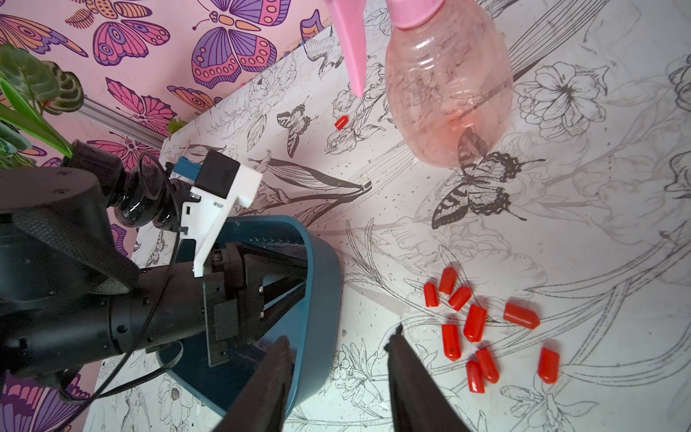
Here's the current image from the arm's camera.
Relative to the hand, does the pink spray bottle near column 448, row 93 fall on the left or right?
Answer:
My answer: right.
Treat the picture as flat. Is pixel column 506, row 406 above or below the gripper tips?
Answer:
In the picture, pixel column 506, row 406 is below the gripper tips.
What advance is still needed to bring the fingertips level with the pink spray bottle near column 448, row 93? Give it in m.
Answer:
Looks like 0.104m.
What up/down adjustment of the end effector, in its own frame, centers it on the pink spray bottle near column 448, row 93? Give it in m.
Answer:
It's 0.082m up.
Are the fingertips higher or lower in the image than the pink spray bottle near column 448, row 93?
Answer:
The fingertips are lower in the image.
